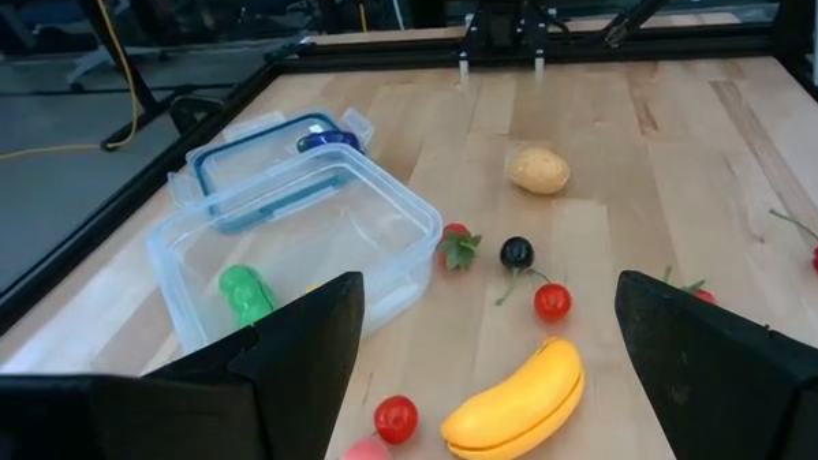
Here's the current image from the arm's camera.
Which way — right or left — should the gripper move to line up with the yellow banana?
right
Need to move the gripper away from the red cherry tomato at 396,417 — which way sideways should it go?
right
